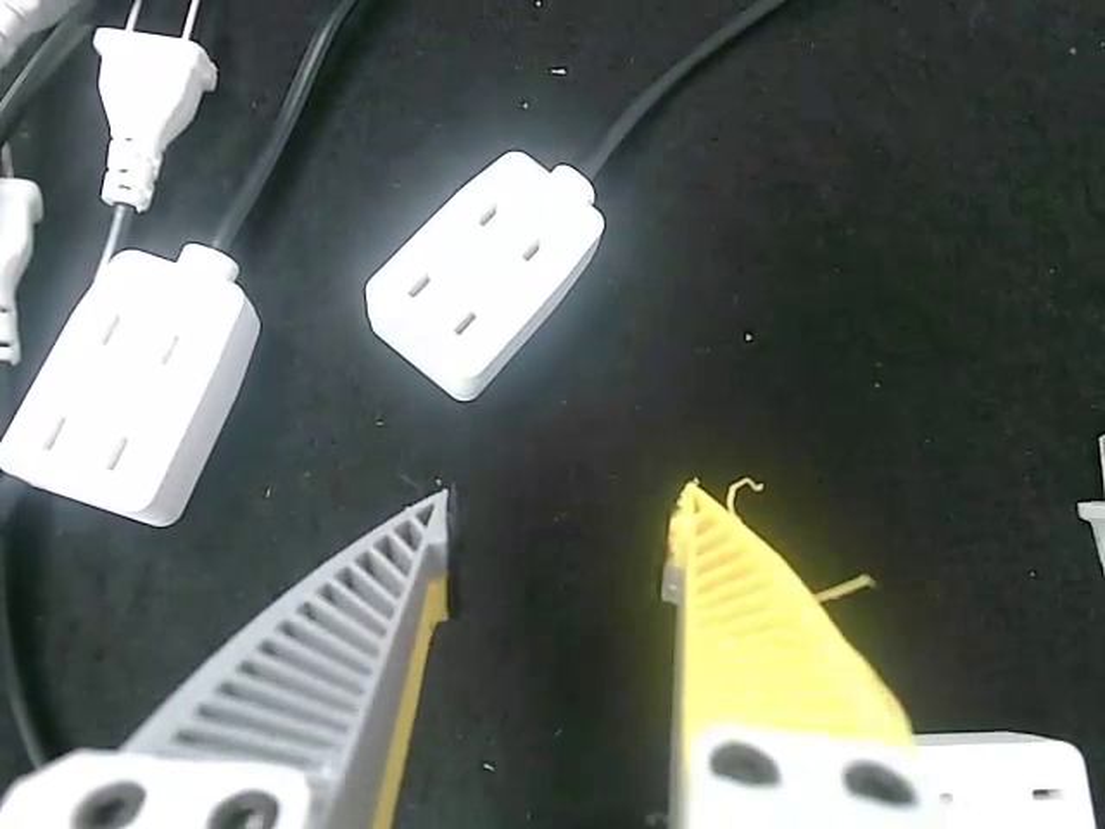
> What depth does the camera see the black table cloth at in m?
0.193 meters.
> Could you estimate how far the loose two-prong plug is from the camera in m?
0.175 meters.
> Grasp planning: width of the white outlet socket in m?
0.031 meters.
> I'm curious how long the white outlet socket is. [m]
0.056 meters.
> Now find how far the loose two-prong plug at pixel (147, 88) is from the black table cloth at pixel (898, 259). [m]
0.179 meters.
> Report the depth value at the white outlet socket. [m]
0.160 meters.
